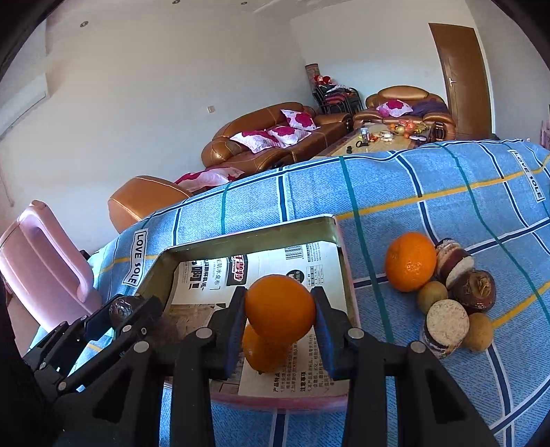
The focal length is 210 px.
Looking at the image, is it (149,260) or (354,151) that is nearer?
(149,260)

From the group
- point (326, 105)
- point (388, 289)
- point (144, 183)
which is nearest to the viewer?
point (388, 289)

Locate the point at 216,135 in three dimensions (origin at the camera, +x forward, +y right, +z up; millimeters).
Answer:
(2351, -698, 1060)

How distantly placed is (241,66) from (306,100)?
1492 millimetres

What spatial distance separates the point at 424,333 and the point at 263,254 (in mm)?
169

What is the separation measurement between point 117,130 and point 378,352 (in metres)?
2.40

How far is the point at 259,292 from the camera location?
10.1 cm

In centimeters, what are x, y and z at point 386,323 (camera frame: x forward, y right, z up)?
(12.9, 8.2, -7.2)

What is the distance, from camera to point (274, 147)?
207.4 cm

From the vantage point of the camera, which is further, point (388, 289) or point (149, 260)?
point (149, 260)

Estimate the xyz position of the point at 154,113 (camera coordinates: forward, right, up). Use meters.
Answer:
(1.800, -1.284, 1.202)

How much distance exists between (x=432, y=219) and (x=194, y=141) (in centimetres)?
251.3

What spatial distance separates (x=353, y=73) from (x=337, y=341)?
434.1 centimetres

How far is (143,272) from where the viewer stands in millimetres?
267

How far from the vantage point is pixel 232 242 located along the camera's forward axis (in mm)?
221

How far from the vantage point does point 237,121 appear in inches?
94.46

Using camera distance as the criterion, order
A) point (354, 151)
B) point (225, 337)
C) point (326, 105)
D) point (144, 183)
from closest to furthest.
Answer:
point (225, 337), point (144, 183), point (354, 151), point (326, 105)

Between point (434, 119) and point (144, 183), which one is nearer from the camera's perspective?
point (144, 183)

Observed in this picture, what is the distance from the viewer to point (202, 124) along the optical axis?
7.406 feet

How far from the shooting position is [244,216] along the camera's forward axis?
0.836ft

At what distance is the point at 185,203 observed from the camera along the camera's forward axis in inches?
11.80

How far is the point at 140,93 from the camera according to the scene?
1618mm

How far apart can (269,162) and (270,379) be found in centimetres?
183.5
